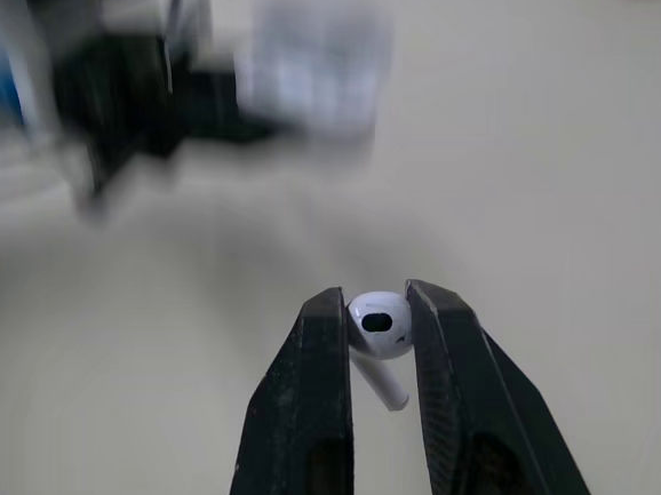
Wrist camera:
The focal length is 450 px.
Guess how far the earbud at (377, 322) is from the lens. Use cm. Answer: 9.5 cm
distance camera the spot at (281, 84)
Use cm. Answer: 15.2 cm
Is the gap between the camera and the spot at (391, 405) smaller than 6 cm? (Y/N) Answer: N
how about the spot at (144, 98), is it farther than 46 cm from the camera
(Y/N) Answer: N
